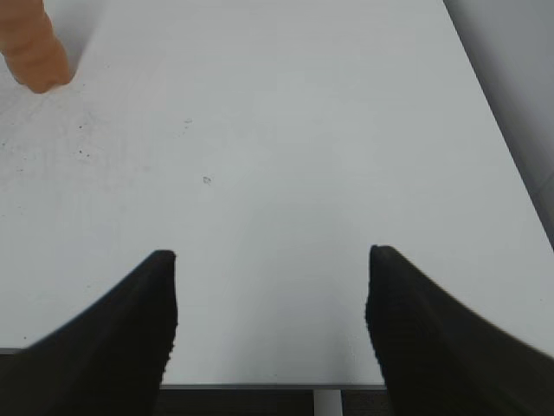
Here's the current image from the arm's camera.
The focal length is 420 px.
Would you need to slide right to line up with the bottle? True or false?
false
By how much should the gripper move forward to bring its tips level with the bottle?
35.2 cm along the approach axis.
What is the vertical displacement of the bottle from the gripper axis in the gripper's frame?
Nudge it 2.3 cm up.
